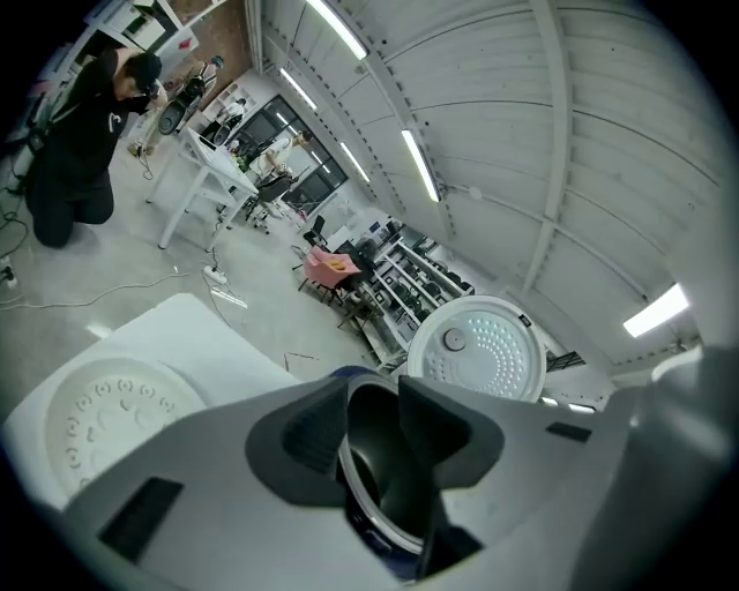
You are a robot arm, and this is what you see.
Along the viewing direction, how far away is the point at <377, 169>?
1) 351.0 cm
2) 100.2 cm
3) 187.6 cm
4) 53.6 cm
1
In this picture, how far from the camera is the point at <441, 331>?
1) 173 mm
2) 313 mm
2
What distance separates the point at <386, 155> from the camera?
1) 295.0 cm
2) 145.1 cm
1
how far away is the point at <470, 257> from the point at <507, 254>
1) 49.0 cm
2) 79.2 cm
2
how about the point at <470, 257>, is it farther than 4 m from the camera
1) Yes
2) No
2
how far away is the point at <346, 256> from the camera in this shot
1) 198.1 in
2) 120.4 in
2
